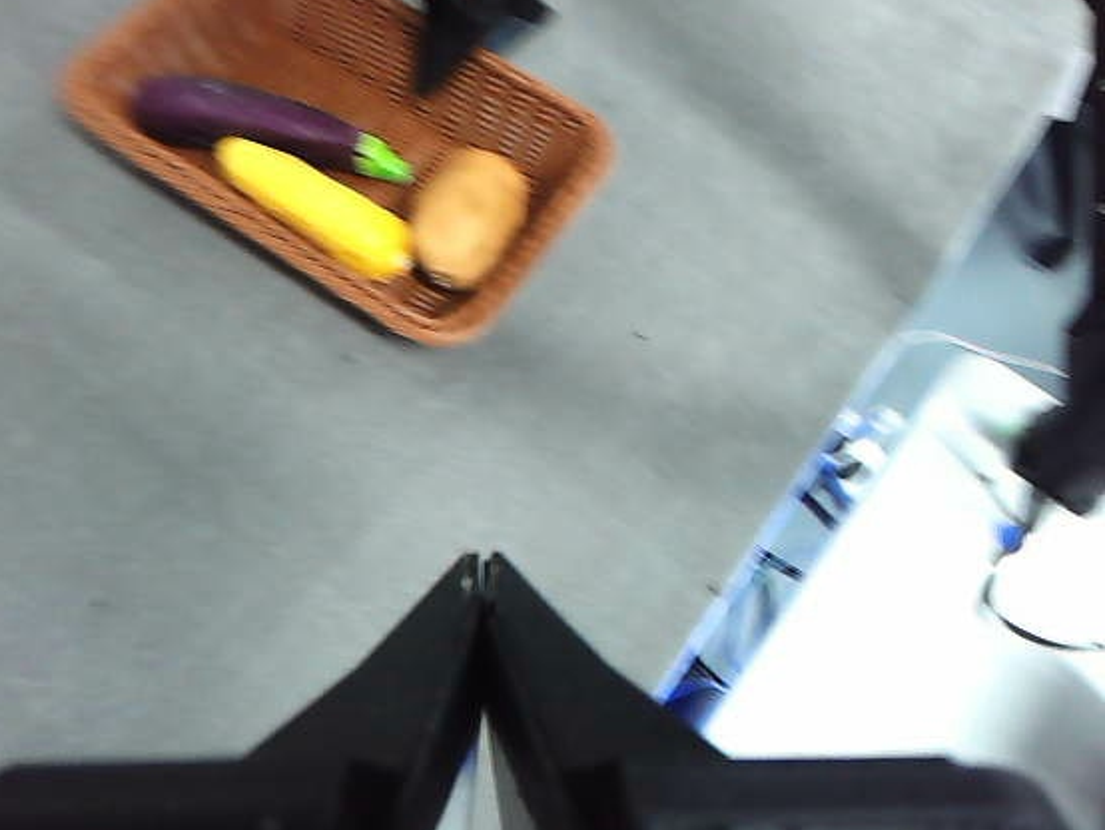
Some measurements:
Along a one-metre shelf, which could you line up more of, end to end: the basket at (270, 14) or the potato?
the potato
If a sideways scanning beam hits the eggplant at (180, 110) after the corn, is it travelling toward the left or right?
left
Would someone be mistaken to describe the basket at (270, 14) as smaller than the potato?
yes
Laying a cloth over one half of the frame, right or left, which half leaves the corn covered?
left
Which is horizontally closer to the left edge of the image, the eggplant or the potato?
the eggplant
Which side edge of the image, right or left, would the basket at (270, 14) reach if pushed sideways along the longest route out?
right
